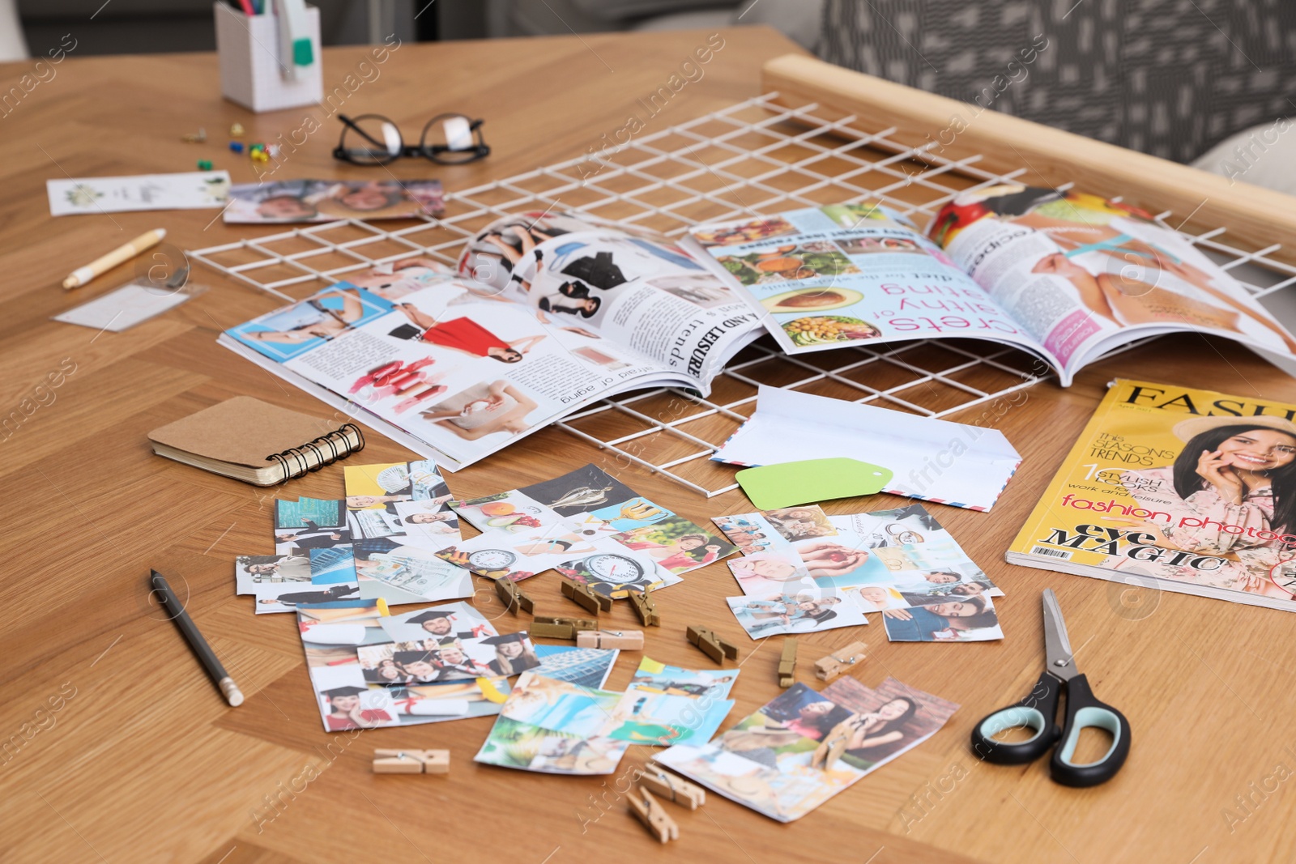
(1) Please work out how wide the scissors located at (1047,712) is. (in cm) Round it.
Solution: Somewhere near 8 cm.
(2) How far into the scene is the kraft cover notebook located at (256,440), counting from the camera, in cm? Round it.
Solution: Estimated at 107 cm.
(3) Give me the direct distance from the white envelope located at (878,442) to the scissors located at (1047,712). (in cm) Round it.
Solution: Close to 26 cm.
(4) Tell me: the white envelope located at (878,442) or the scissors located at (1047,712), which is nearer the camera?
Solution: The scissors, I think.
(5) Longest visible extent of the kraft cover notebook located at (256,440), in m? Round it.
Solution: I'd say 0.13 m.
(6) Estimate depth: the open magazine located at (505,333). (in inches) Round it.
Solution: It's 46 in away.
